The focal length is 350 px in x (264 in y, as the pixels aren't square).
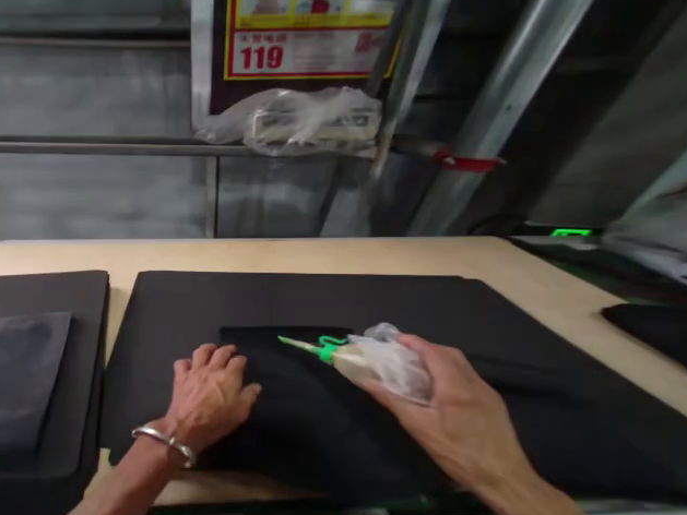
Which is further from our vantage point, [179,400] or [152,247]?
[152,247]

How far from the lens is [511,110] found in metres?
1.109

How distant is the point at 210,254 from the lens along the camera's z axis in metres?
0.701

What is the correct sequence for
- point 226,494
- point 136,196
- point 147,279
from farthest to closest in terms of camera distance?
point 136,196 > point 147,279 > point 226,494

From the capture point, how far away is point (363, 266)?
76.7cm

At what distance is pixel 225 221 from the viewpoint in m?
1.640

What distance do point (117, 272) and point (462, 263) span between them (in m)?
0.682

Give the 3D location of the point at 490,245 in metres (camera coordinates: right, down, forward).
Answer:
(0.298, -0.035, 1.005)

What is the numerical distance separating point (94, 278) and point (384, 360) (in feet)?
1.455

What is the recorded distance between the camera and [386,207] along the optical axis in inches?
76.22

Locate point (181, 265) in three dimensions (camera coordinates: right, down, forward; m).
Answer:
(-0.295, 0.019, 0.626)

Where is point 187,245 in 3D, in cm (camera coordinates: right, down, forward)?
(-33.4, -3.9, 74.3)

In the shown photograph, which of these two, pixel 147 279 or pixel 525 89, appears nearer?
pixel 147 279

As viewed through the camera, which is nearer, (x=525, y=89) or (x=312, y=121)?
(x=312, y=121)

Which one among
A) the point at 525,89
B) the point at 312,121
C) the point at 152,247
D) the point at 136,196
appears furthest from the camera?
the point at 136,196

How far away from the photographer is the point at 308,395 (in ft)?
1.334

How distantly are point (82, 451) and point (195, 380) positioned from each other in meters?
0.130

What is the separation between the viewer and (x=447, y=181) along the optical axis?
1.222 m

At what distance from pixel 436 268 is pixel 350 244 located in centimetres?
17.1

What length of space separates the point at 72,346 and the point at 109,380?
71 millimetres

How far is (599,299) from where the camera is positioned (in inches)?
31.27

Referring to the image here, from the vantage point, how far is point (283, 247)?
2.622 ft

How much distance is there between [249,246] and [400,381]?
540mm
